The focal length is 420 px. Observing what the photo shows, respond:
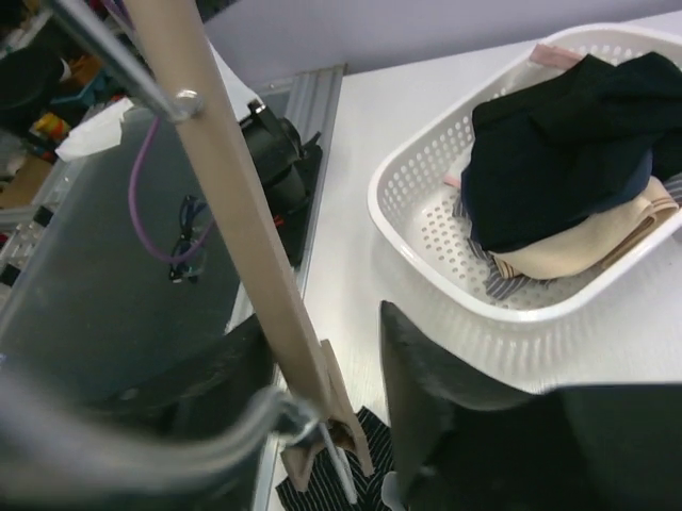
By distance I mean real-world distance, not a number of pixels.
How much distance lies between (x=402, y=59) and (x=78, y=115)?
2.06 meters

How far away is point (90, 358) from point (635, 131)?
627 millimetres

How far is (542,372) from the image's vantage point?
0.37 m

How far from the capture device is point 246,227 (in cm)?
10.6

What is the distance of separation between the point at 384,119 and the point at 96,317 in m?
0.49

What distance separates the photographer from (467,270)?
44.0 centimetres

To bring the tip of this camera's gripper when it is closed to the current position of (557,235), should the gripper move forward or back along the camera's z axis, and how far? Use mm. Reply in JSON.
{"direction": "forward", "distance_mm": 205}

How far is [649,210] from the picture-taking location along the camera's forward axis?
1.052 feet

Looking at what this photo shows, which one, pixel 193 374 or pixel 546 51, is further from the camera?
pixel 546 51

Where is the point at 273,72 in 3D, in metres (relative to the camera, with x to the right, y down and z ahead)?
(-0.124, -0.330, 0.743)

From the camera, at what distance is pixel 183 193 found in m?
0.65

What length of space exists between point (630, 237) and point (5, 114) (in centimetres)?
163.6

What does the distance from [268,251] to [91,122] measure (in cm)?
91.7

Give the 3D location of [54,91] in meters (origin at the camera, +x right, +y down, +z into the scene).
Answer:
(-0.926, -0.539, 1.336)

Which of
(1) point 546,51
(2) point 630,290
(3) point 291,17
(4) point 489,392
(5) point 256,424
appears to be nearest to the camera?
(4) point 489,392

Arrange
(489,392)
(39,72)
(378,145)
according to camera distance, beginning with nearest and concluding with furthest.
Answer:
(489,392), (378,145), (39,72)

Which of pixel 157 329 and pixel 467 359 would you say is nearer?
pixel 467 359

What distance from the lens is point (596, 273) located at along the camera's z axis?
0.40 meters

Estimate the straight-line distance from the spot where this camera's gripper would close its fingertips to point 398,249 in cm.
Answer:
24.0

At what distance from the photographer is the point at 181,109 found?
9.8 centimetres

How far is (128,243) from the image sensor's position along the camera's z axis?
63.0cm

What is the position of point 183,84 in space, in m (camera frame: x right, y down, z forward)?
(-0.037, -0.041, 0.098)

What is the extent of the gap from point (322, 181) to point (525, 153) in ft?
0.95

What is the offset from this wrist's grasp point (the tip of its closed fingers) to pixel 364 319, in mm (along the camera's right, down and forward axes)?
(28, 46, 302)

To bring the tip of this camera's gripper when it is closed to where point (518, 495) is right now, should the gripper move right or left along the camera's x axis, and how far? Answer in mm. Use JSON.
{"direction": "right", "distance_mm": 22}

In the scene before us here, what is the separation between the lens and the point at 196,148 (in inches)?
4.13

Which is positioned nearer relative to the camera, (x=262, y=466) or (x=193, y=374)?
(x=193, y=374)
